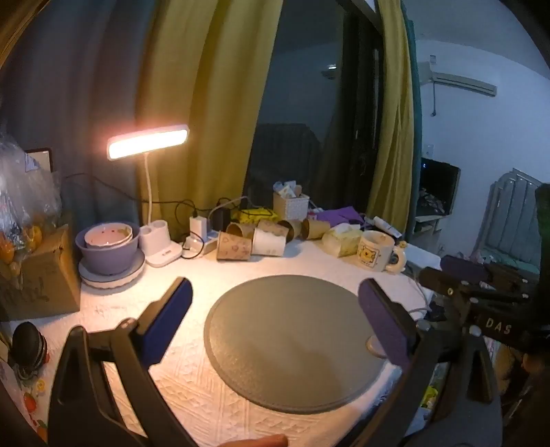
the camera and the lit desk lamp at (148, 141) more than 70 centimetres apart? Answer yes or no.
no
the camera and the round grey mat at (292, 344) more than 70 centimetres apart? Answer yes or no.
no
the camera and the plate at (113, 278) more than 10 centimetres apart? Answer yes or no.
yes
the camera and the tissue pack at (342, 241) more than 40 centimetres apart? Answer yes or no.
yes
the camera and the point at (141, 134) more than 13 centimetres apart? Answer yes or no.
yes
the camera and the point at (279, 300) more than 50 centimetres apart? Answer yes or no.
no
